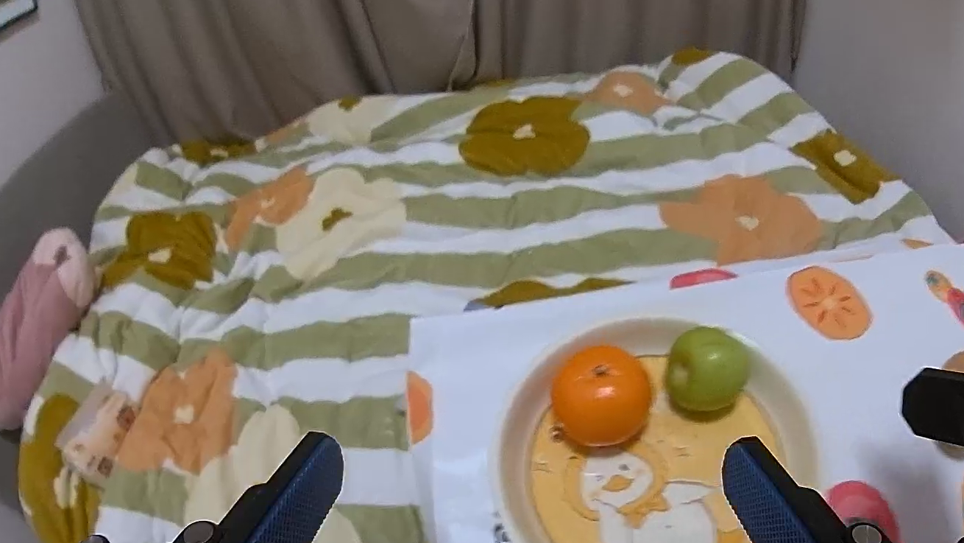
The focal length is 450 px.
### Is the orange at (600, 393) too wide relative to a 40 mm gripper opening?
yep

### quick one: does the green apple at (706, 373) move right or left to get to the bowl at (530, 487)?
left

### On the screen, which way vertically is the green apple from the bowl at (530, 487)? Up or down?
up

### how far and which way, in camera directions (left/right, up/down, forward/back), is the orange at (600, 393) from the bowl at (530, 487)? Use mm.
38 mm to the right, then 59 mm up, then 9 mm back

